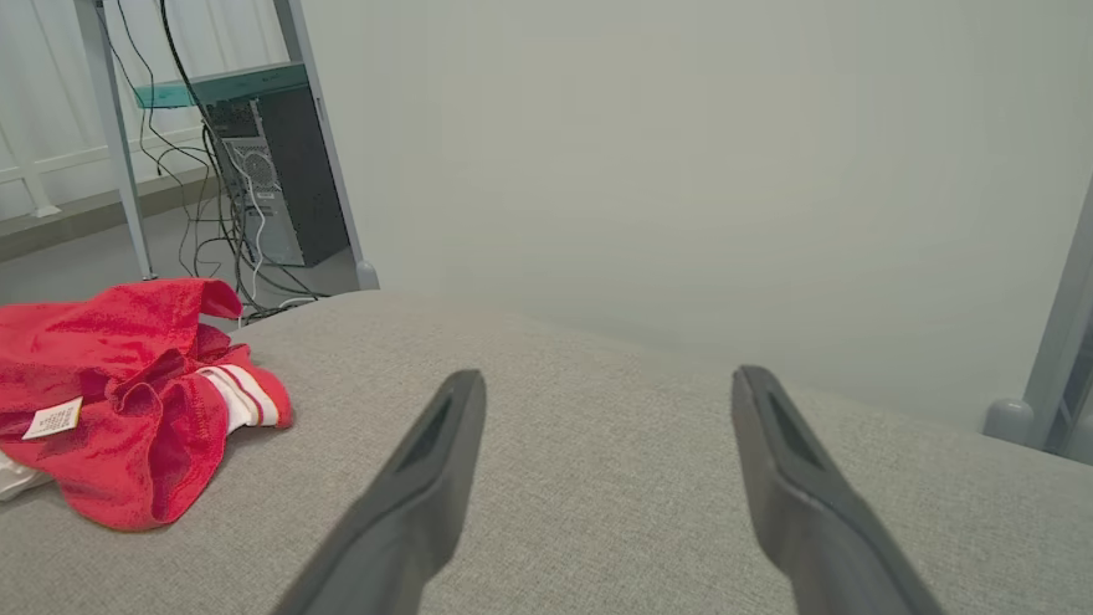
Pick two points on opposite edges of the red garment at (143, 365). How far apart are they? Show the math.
True span ≈ 16.5 cm
Edge pixels: (25, 465), (232, 291)
Span in pixels = √((232 - 25)² + (465 - 291)²) = 270 px
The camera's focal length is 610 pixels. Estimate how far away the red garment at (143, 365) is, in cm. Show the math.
Depth = focal length · true span / span in pixels = 610 · 16.5 / 270 = 37.3 cm
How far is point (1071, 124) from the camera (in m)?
0.494
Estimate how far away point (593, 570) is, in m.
0.281
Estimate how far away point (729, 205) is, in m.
0.685
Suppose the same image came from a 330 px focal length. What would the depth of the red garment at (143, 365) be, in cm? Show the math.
Depth = focal length · true span / span in pixels = 330 · 16.5 / 270 = 20.2 cm
